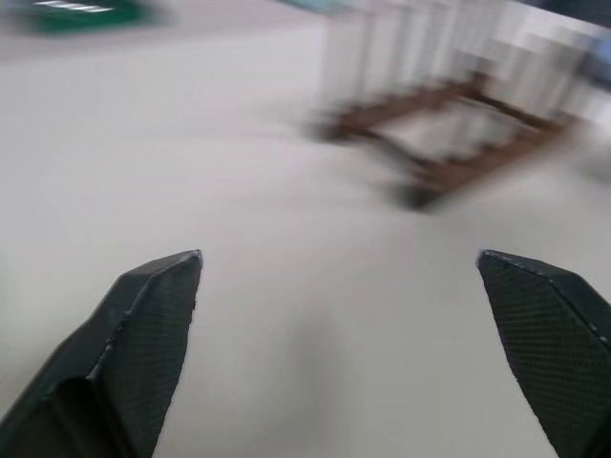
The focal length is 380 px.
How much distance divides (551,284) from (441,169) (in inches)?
7.07

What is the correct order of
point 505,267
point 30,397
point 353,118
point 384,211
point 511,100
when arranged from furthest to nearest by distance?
point 511,100
point 353,118
point 384,211
point 505,267
point 30,397

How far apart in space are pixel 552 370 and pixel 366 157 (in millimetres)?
218

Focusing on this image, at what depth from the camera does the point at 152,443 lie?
2.70 inches

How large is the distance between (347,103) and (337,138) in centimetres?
5.5

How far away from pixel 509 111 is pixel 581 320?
333 mm

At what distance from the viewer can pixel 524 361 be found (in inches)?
3.19

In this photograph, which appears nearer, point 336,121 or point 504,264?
point 504,264

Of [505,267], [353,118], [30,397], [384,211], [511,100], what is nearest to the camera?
[30,397]

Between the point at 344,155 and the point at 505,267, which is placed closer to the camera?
the point at 505,267

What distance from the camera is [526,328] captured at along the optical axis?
0.266ft

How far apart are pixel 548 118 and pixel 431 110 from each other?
0.314ft

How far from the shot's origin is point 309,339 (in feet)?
0.517

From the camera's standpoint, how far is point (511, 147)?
27.2 centimetres

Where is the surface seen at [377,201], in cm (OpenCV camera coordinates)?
(4.5, -1.9, 23.9)

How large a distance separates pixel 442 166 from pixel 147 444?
0.227 meters

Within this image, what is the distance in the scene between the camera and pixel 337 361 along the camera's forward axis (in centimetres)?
15.1

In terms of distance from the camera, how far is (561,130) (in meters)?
0.312

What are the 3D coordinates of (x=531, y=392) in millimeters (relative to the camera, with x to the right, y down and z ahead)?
(47, 34, 79)

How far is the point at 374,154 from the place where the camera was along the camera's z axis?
280 mm

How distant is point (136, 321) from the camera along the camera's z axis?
6.6cm

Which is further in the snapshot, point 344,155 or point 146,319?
point 344,155

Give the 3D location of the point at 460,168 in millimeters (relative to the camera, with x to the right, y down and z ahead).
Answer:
(100, -41, 244)
